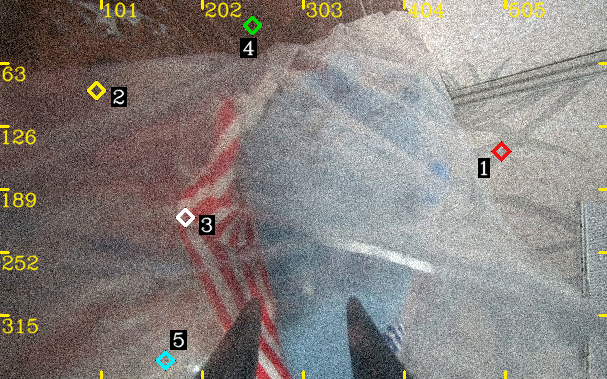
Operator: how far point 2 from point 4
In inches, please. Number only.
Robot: 3.7
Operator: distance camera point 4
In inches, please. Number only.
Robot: 5.3
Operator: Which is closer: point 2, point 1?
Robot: point 2
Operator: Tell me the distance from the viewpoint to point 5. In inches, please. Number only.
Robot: 4.0
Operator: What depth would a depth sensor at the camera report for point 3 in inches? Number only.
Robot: 4.3
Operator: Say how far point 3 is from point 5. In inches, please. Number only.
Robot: 2.6
